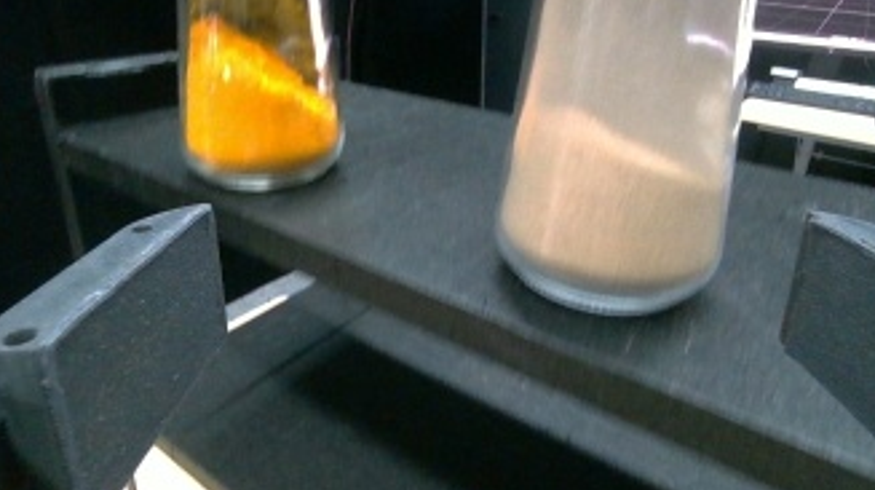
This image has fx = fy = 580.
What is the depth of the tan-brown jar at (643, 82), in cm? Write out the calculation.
Actual size ~ 6.0 cm
Opposite edges: (525, 67), (743, 96)
Size in pixels = sqrt((743 - 525)**2 + (96 - 67)**2) = 220 px
Distance = focal length * actual size / size in pixels = 580 * 6.0 / 220 = 15.8 cm
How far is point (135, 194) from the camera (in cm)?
24.7
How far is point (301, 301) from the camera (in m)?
0.41
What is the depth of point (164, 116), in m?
0.31
